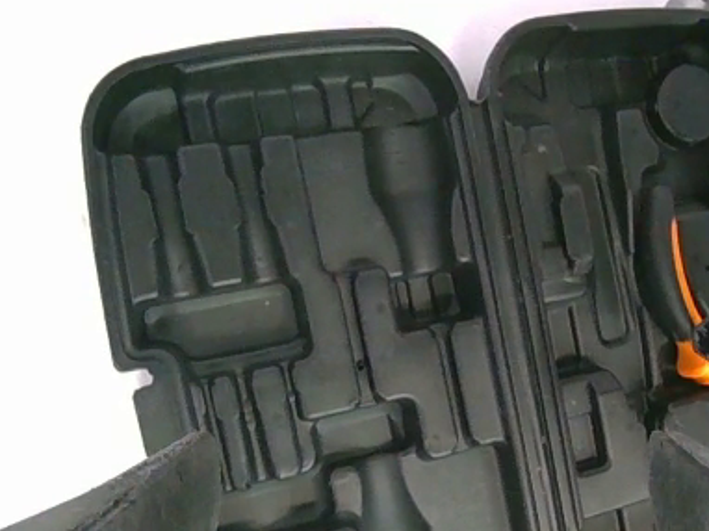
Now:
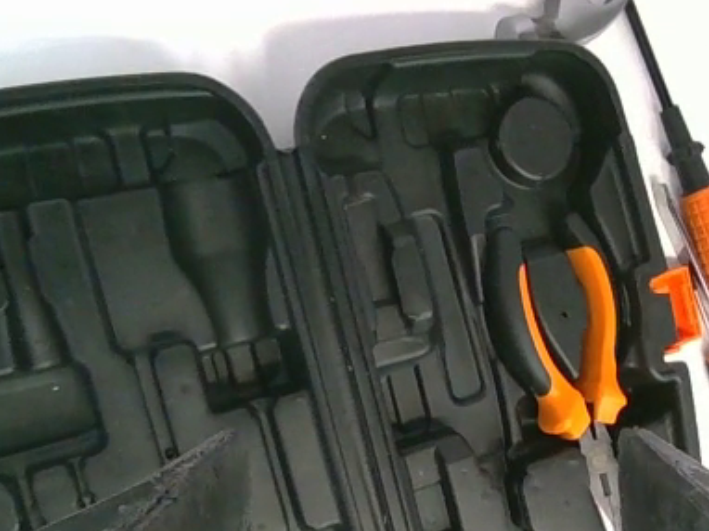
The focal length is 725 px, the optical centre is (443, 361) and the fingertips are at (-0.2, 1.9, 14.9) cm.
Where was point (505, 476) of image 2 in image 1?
[646, 414]
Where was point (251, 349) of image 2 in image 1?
[428, 281]
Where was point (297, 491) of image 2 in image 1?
[467, 408]
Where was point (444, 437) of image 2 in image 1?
[594, 373]
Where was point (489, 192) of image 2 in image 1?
[645, 151]
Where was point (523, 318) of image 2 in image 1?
[672, 268]
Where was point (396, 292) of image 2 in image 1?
[561, 236]
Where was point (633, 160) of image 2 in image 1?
out of view
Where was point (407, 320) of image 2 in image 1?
[570, 261]
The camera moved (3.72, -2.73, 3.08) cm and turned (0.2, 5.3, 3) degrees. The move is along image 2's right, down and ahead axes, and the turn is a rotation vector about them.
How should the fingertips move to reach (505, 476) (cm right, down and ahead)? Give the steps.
Match in image 1: (646, 414)
Lens distortion: small
Corrected for the turn = (646, 414) rotated by (-0.2, -5.3, -3) degrees = (578, 407)
Parallax in x = 578 − 505 = 73 px
Pixels from centre = 578 − 443 = 135 px
Depth = (focal length × move right − pixels from centre × move ahead) / parallax = (725 × 3.72 − 135 × 3.08) / 73 = (2697 − 415.8) / 73 = 2281.2 / 73 = 31.2 cm
Right of the camera = (x − centre x) × depth / focal length = (505 − 443) × 31.2 / 725 = 2.7 cm
Down from the camera = (y − centre y) × depth / focal length = (476 − 361) × 31.2 / 725 = 4.9 cm
Offset = (right, down, depth) − fingertips = (2.7, 4.9, 31.2) − (-0.2, 1.9, 14.9) = (2.9, 3.0, 16.3) cm
Would closing now pinch that exact spot? no
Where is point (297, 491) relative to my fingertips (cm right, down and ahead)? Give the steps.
Match in image 1: (467, 408)
Lens distortion: small
Corrected for the turn = (467, 408) rotated by (-0.2, -5.3, -3) degrees = (402, 411)
Parallax in x = 402 − 297 = 105 px
Pixels from centre = 402 − 443 = -41 px
Depth = (focal length × move right − pixels from centre × move ahead) / parallax = (725 × 3.72 − (-41) × 3.08) / 105 = (2697 − (-126.28)) / 105 = 2823.28 / 105 = 26.9 cm
Right of the camera = (x − centre x) × depth / focal length = (297 − 443) × 26.9 / 725 = -5.4 cm
Down from the camera = (y − centre y) × depth / focal length = (491 − 361) × 26.9 / 725 = 4.8 cm
Offset = (right, down, depth) − fingertips = (-5.4, 4.8, 26.9) − (-0.2, 1.9, 14.9) = (-5.2, 2.9, 12.0) cm
Would closing now pinch that exact spot? no
